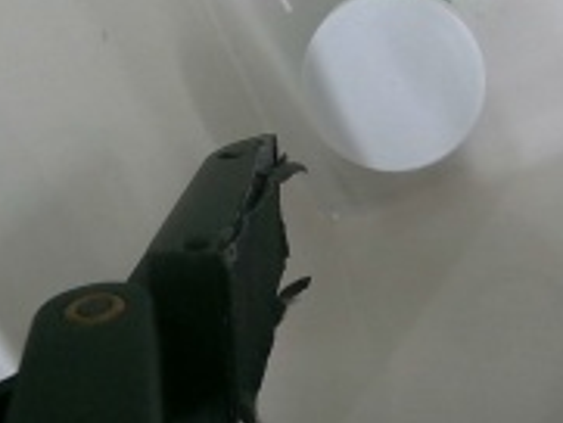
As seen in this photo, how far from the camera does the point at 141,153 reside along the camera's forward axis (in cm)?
14.5

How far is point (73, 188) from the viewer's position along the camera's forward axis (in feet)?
0.397

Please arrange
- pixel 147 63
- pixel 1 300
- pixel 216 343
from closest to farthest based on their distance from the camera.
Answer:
pixel 216 343, pixel 1 300, pixel 147 63

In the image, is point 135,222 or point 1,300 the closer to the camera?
point 1,300

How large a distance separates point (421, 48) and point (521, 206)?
0.233 ft

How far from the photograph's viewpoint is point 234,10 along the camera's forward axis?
197mm

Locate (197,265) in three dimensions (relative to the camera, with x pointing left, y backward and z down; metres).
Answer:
(0.009, -0.075, 0.006)

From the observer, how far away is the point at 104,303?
7.3 centimetres

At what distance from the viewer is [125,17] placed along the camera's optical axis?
0.517 ft

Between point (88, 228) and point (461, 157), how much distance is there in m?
0.123

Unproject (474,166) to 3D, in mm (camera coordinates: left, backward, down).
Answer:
(-60, -205, -14)

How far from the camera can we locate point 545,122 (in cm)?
19.5

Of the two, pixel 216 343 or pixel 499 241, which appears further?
pixel 499 241

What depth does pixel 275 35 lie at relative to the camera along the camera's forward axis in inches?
7.83

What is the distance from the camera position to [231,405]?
8.0cm

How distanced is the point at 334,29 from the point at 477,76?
3.2 centimetres

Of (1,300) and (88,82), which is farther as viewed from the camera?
(88,82)

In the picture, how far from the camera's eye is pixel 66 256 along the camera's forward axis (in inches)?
4.49

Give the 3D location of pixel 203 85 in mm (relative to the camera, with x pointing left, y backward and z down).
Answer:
(20, -183, -34)

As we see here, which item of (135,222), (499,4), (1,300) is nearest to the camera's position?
(1,300)

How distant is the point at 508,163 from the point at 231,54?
0.091m
